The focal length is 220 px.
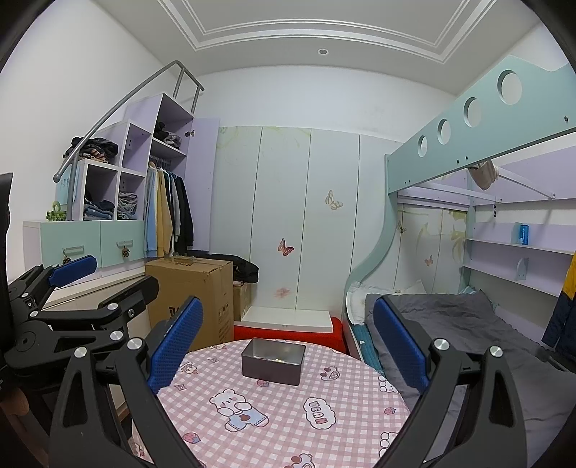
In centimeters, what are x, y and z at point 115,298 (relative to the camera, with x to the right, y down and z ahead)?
(-10.2, 3.8, 10.0)

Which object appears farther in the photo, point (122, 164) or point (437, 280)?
point (437, 280)

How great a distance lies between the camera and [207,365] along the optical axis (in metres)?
0.48

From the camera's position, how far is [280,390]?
1.363 feet

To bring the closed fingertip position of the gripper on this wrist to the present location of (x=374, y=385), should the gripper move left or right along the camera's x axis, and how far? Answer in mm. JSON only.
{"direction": "right", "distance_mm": 211}

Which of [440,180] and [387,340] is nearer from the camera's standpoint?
[387,340]

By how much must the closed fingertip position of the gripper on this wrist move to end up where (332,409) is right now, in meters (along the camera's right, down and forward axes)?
(0.093, 0.326, 0.221)

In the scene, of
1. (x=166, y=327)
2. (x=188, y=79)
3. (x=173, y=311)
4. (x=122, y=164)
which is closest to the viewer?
(x=166, y=327)

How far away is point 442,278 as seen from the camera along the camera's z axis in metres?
1.56

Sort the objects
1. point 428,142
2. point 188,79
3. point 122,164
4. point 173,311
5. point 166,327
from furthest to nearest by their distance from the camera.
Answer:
point 188,79
point 122,164
point 173,311
point 428,142
point 166,327

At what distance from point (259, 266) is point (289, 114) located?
1256mm

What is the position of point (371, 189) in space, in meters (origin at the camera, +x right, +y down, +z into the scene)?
(0.647, -0.345, 1.607)

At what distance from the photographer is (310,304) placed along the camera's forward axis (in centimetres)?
168.9

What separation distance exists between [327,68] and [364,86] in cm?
38.2

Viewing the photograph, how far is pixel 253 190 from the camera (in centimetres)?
168.3

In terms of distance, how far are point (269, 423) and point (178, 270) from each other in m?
0.88

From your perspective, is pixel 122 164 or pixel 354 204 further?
pixel 354 204

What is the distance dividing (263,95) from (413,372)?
205.5cm

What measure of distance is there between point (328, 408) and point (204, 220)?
1.56 metres

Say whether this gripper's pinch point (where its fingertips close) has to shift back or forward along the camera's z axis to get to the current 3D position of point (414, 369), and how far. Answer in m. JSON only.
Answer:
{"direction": "back", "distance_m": 0.064}

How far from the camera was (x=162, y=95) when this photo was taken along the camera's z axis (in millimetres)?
1126

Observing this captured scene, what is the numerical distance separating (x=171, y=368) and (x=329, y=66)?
7.445 ft

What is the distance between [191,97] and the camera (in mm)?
1709

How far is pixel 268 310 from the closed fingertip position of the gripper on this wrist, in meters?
1.63

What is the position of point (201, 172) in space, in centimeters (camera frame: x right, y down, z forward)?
(-67.6, -48.8, 162.8)

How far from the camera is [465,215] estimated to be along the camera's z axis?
4.978ft

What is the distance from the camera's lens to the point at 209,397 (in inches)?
14.21
